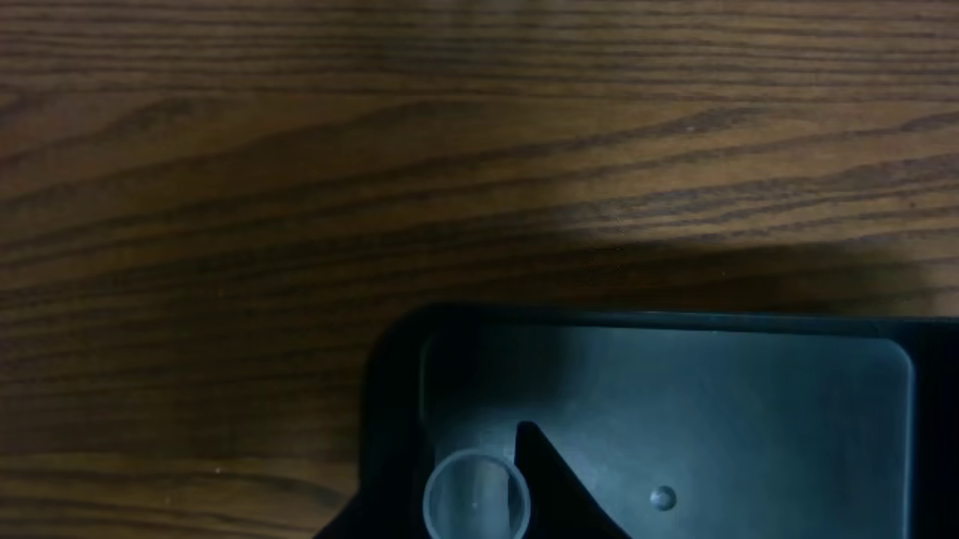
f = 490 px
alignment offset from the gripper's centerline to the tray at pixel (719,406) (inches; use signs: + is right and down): [+3.2, +1.5]
